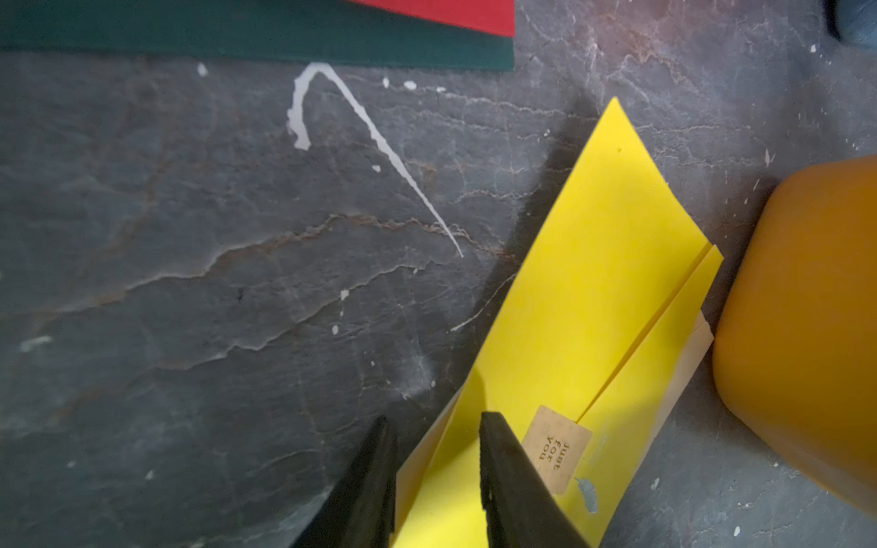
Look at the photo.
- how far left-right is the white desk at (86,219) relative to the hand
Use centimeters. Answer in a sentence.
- I'd need a view that shows the white desk, and this one doesn't.
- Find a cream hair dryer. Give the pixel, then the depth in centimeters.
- There isn't a cream hair dryer in this view.
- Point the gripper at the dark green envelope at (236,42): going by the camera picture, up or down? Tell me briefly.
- Should be up.
